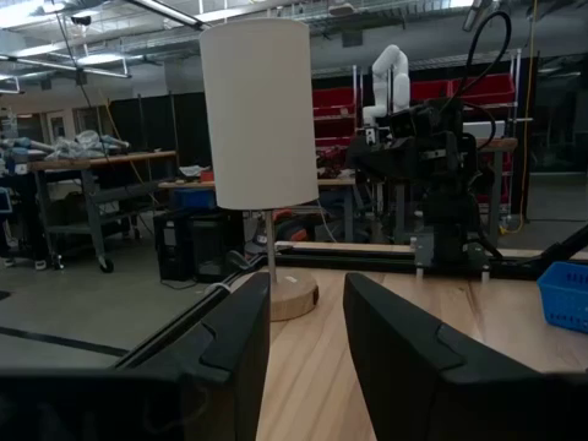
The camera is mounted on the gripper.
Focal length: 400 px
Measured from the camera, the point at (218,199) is 587 millimeters away.
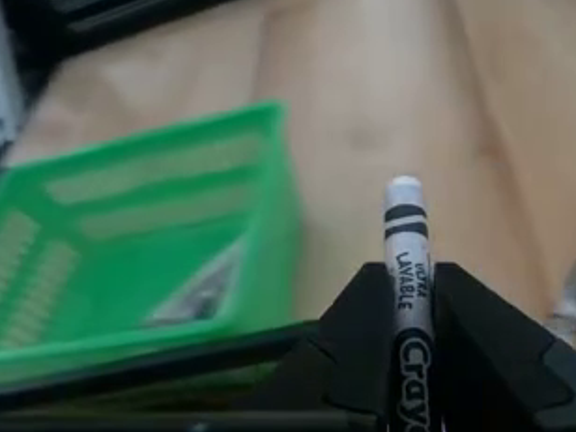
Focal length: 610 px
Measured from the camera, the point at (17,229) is 310 millimeters away.
